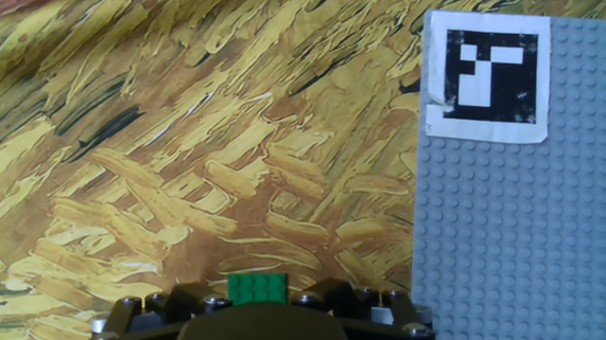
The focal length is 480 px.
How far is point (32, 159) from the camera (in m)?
0.275
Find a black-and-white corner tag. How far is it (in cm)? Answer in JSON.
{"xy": [487, 71], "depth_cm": 26.5}
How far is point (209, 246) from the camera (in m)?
0.267
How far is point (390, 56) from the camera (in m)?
0.270
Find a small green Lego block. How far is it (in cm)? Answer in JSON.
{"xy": [257, 287], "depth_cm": 26.2}
